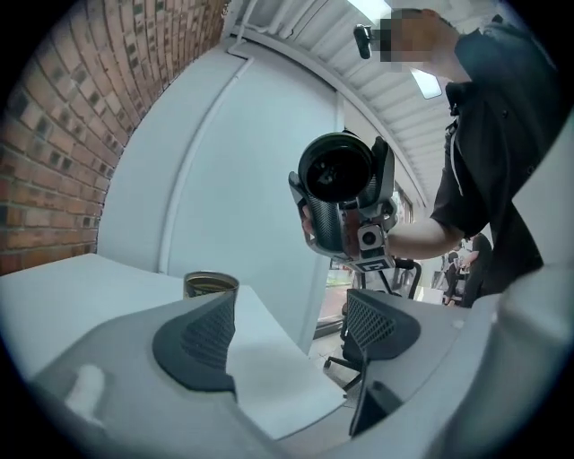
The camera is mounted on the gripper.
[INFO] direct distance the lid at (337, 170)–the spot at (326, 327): 169.7 cm.
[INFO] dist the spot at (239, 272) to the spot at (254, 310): 27.3 cm.
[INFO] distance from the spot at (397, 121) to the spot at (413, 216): 270.2 cm.
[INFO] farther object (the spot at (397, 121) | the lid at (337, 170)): The spot at (397, 121).
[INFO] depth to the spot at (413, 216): 290.8 cm.
